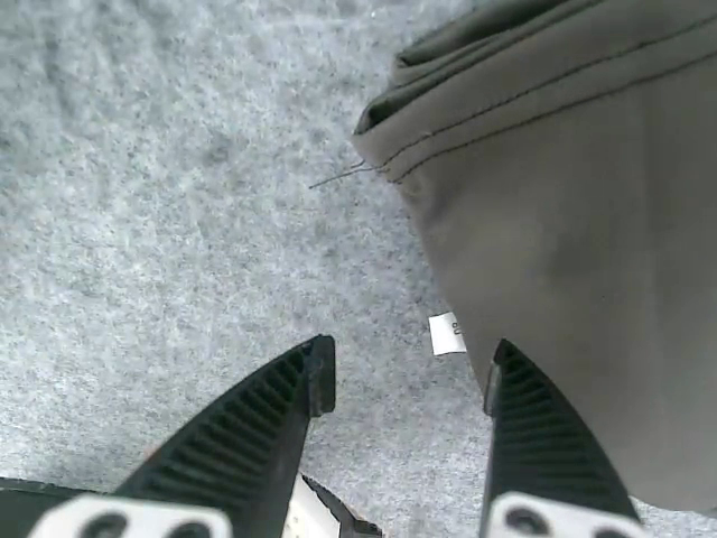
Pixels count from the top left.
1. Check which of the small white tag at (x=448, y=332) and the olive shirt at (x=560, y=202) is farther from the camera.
The small white tag.
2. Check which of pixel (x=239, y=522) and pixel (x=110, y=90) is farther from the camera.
Pixel (x=110, y=90).
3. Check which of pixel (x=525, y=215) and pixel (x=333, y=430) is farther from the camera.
Pixel (x=333, y=430).
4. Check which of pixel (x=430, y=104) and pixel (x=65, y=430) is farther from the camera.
Pixel (x=65, y=430).
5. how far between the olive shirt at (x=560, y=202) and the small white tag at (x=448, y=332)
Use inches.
2.4 inches.
